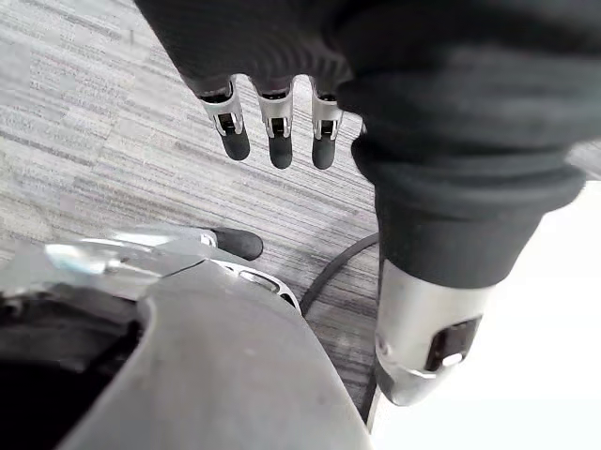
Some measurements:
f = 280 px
| the spot at pixel <98, 44> or the spot at pixel <261, 310> in front | The spot at pixel <261, 310>. |
| nearer item, the spot at pixel <318, 283> vs the spot at pixel <321, 429> | The spot at pixel <321, 429>. |
| camera depth of the spot at pixel <207, 315> | 0.14 meters. |
| nearer to lens (the spot at pixel <84, 93> / the spot at pixel <407, 206>) | The spot at pixel <407, 206>. |
| 3D dist the spot at pixel <318, 283> to the spot at pixel <98, 44> | 0.70 meters. |
| est. distance the spot at pixel <84, 93> to the spot at pixel <407, 206> | 0.77 meters. |
